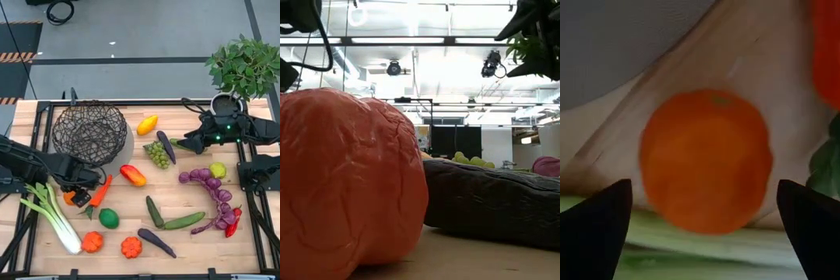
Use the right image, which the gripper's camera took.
1. Robot, is the orange at 705,158 under 3 cm from your finger tips?
Yes.
